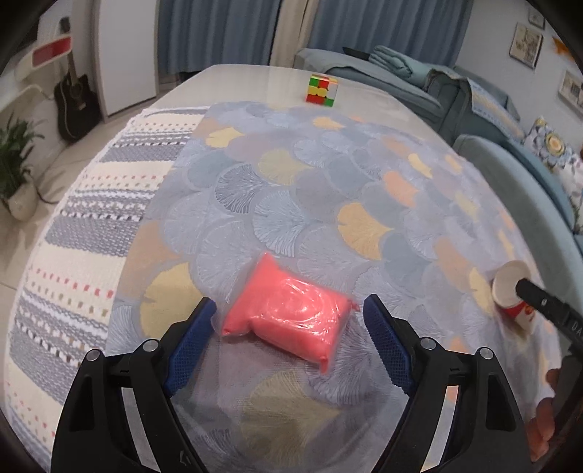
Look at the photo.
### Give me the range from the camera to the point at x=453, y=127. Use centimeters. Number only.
83.0

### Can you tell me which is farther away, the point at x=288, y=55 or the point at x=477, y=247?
point at x=288, y=55

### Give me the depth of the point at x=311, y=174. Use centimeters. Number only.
20.5

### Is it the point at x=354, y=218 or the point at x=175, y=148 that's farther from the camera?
point at x=175, y=148

